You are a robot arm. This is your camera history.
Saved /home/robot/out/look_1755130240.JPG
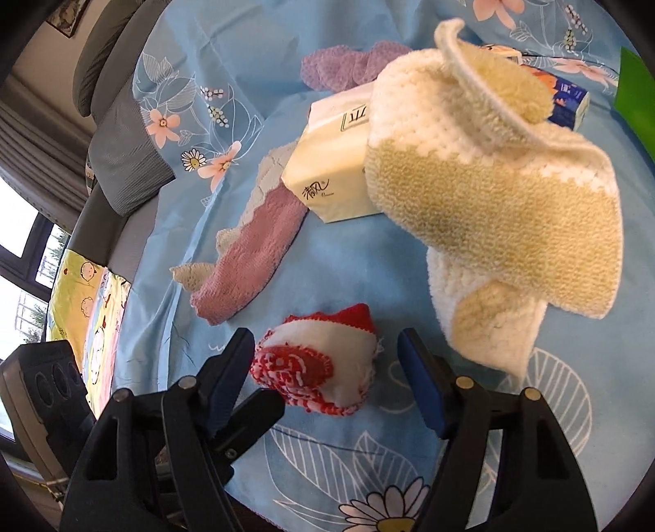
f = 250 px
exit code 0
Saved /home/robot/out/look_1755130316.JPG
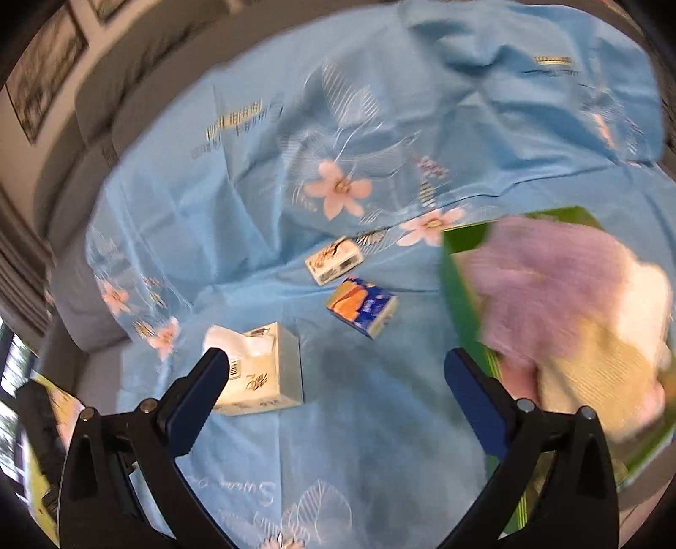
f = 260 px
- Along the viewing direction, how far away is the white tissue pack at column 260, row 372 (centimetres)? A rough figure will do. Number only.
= 24
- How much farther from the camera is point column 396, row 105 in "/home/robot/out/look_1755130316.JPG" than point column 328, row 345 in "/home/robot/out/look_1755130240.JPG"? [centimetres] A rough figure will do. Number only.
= 18
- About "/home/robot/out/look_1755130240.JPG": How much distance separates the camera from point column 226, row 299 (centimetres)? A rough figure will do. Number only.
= 18
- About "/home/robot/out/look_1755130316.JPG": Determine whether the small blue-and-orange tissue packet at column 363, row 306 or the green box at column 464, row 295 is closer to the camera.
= green box
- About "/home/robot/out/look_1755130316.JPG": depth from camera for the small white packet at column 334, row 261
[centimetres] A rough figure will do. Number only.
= 36
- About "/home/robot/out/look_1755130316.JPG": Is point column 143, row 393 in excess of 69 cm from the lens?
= no
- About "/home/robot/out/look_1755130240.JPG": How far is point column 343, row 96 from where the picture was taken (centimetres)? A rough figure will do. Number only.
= 14
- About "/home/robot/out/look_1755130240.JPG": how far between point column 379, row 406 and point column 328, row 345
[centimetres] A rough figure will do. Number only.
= 5
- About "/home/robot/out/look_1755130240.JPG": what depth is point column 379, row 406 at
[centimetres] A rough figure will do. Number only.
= 11
